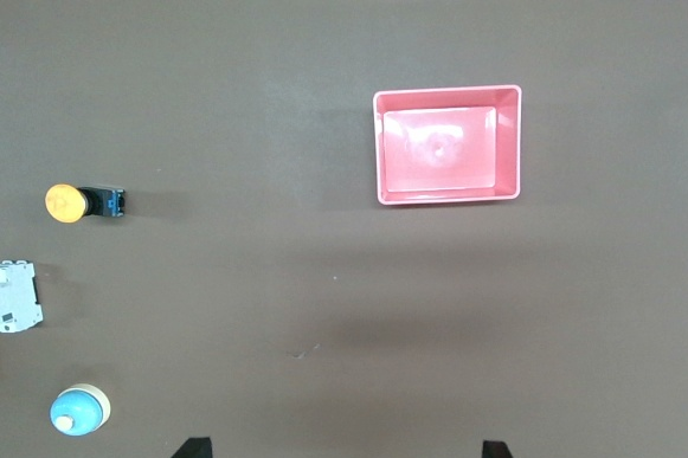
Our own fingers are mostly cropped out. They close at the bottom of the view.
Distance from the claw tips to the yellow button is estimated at 0.45 m.
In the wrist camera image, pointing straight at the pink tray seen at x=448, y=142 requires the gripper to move up.
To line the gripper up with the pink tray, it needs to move 0.09 m right.
